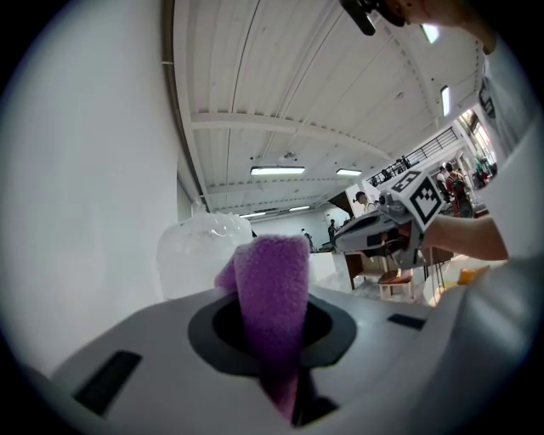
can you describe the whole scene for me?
a gripper is holding a fuzzy purple cloth in a big indoor space with a white ceiling and strip lights. there's a white wall and some clear plastic on the left, and on the right a hand is holding a grey device with a black and white square marker on it. people and furniture can be seen further back.
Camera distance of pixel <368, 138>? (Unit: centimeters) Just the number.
220.3
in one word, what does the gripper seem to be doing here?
holding
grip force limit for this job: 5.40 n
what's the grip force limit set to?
the grip force limit is 5.40 n.
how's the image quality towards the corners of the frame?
the corners fade to black and the view is warped like a fisheye lens.
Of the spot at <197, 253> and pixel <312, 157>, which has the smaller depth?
spot at <197, 253>
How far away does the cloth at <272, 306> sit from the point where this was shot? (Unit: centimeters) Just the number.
6.7
